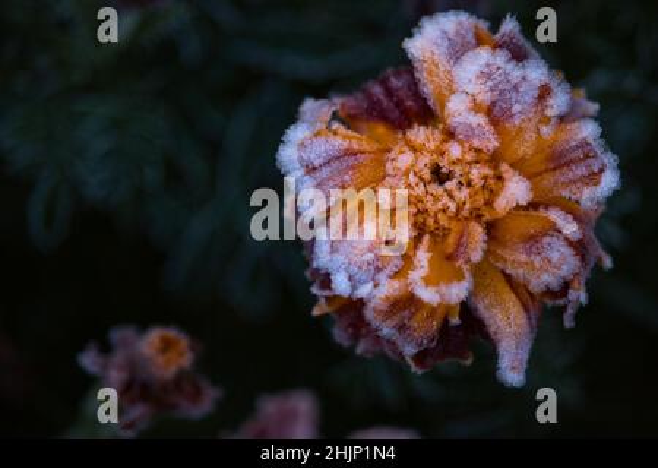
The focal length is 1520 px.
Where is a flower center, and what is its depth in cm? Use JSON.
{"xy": [451, 180], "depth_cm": 20.2}
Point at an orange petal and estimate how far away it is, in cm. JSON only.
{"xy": [505, 321], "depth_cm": 20.1}
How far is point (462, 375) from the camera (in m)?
0.258
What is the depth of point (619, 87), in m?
0.248
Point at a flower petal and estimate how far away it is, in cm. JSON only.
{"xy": [442, 51], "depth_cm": 20.3}
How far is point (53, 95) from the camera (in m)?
0.260
